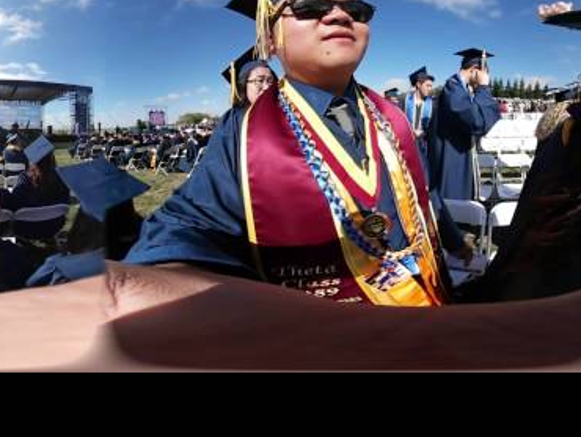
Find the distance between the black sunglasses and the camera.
approximately 4.2 ft
